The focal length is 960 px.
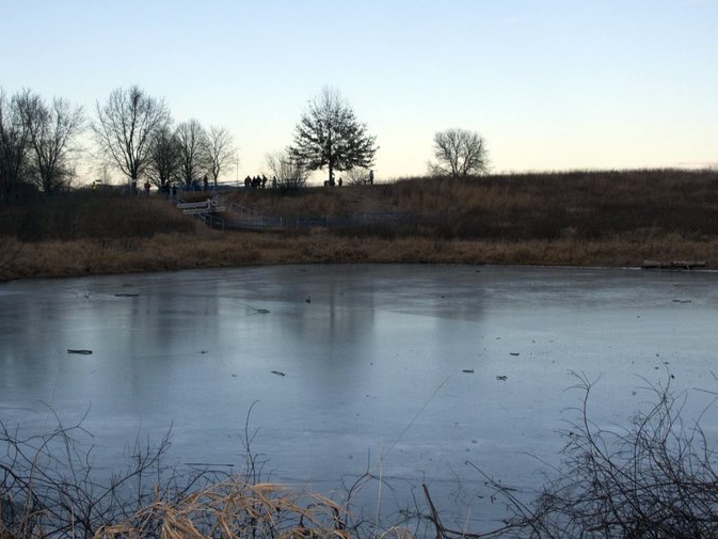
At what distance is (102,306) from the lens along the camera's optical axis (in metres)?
16.2

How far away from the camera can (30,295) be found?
18.5 m

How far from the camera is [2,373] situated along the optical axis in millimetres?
9509

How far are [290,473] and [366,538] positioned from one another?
4.27ft

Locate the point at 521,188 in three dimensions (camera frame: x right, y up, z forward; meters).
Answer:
(7.56, 3.82, 44.99)

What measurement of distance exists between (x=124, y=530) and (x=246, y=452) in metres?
2.62

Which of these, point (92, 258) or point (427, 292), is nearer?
point (427, 292)

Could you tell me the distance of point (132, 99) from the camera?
2471 inches

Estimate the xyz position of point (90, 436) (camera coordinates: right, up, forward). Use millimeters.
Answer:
(-1913, -1181, 6759)

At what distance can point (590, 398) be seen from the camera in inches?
319

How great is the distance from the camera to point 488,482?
532 centimetres

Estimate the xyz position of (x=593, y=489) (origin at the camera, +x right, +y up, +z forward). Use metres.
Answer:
(1.20, -1.12, 5.01)

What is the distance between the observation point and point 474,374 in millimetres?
9394

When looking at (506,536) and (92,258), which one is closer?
(506,536)

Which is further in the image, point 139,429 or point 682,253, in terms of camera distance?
point 682,253

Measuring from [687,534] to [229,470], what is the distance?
266cm

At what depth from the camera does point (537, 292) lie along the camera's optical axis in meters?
18.7

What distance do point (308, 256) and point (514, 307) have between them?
14.1 meters

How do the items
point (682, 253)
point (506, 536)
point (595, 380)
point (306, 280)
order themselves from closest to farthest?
1. point (506, 536)
2. point (595, 380)
3. point (306, 280)
4. point (682, 253)

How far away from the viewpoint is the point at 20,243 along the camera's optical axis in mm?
25758

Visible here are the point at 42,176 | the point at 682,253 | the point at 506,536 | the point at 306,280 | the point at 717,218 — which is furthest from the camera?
the point at 42,176

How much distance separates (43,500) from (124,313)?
1023 cm

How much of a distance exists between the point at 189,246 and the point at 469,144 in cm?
4545
